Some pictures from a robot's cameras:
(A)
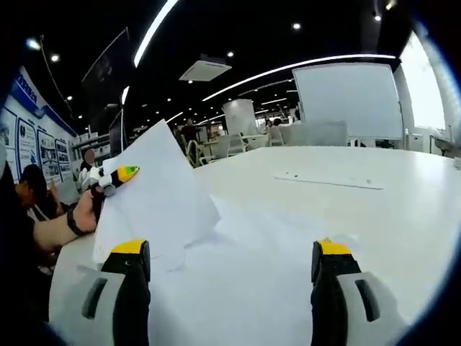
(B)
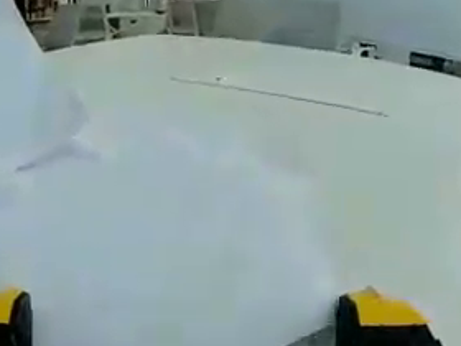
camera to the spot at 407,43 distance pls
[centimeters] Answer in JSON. {"estimate_cm": 111.5}
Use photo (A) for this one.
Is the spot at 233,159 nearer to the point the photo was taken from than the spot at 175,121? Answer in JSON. {"estimate": true}
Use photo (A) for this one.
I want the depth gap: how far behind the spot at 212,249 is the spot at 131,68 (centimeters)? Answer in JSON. {"estimate_cm": 29.1}
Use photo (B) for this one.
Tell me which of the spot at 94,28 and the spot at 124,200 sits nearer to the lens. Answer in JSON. {"estimate": "spot at 124,200"}
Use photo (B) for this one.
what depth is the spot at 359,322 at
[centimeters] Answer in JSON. {"estimate_cm": 8.9}
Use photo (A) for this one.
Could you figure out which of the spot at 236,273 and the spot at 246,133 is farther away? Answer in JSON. {"estimate": "spot at 246,133"}
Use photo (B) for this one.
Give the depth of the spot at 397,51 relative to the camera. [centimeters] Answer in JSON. {"estimate_cm": 113.9}
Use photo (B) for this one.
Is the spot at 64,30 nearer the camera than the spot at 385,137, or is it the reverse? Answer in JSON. {"estimate": "spot at 385,137"}
